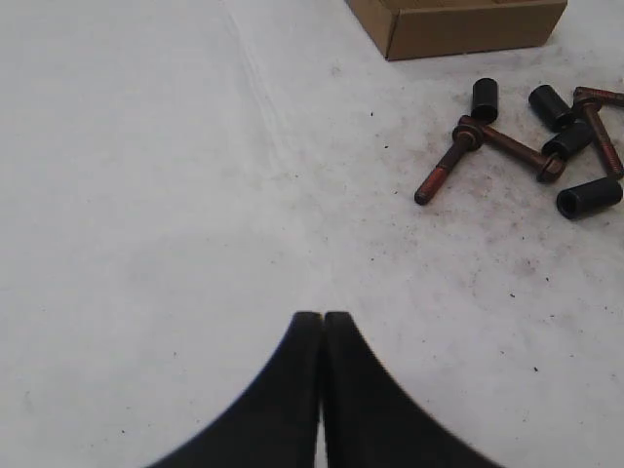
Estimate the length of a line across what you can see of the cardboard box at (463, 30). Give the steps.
Physical size ≈ 15.7 cm
Opposite edges: (366, 30), (552, 30)
Size in the image = 552 − 366 = 186 px
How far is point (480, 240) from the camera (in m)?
0.264
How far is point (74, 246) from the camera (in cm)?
23.7
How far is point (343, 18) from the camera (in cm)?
42.0
